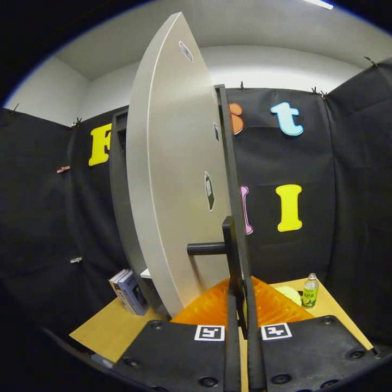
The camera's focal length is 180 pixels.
Depth to the green bottle at pixel x=310, y=290, please.
Options: 214 mm | 455 mm
455 mm
Depth estimate for point x=324, y=268, please.
Options: 2370 mm | 1412 mm | 3978 mm | 841 mm
841 mm
Can you see whether point x=120, y=156 or point x=252, y=73 is farther from the camera?
Options: point x=120, y=156 | point x=252, y=73
point x=252, y=73
Estimate depth: point x=298, y=105.
Options: 848 mm | 1777 mm
848 mm
Could you check if point x=287, y=260 is closer to the camera than 1900 mm?
Options: Yes | No
Yes
Which sits in front relative to the camera, point x=97, y=273 or point x=118, y=285?
Options: point x=97, y=273 | point x=118, y=285
point x=118, y=285
